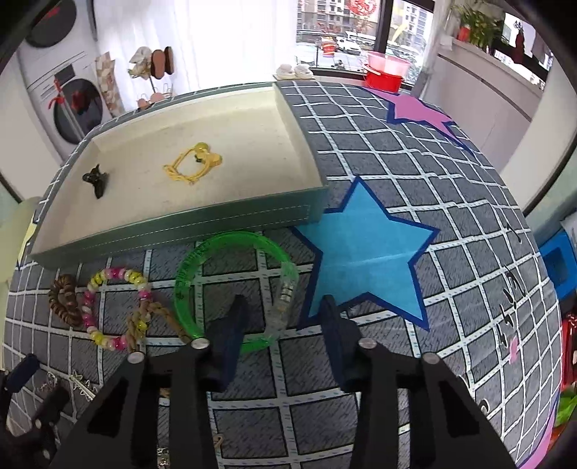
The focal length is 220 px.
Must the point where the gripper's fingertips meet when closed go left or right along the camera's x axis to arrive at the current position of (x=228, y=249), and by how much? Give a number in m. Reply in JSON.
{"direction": "left", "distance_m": 0.038}

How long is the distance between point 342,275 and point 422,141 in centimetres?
23.4

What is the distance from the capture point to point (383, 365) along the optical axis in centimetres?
6.2

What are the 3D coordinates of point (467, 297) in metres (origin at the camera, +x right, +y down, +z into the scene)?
(0.145, 0.040, 0.125)

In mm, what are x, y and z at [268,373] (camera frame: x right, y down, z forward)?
(-8, 70, 109)

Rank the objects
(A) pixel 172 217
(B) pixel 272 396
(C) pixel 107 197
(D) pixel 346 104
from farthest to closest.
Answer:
(D) pixel 346 104 > (C) pixel 107 197 > (A) pixel 172 217 > (B) pixel 272 396

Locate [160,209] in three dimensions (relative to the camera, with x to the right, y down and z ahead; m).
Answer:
(-0.102, -0.031, 0.164)

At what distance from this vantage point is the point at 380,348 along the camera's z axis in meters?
0.071

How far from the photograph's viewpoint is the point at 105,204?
171 millimetres

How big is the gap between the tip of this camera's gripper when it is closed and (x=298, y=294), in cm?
1.2

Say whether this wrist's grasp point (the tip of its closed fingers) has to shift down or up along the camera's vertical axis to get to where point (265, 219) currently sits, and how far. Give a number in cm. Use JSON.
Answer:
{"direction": "up", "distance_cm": 5.4}

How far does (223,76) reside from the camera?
130.4cm

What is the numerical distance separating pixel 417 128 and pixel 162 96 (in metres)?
1.717

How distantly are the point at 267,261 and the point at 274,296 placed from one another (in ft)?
0.081

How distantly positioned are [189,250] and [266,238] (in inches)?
2.23

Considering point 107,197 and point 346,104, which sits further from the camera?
point 346,104

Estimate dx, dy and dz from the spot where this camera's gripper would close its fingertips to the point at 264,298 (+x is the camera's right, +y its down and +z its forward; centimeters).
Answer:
(-1.2, -0.5, 0.2)

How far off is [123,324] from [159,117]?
0.261m

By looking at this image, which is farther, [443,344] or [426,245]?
[426,245]

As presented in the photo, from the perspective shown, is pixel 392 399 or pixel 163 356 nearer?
pixel 392 399

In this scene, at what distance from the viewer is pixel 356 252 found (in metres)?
0.146

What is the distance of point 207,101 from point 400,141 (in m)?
0.248

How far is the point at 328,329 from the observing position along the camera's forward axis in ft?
0.312

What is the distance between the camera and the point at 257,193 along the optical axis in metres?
0.171

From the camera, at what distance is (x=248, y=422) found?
0.306ft

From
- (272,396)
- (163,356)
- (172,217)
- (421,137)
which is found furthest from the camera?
(421,137)

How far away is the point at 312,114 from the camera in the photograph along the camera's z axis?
0.246 m
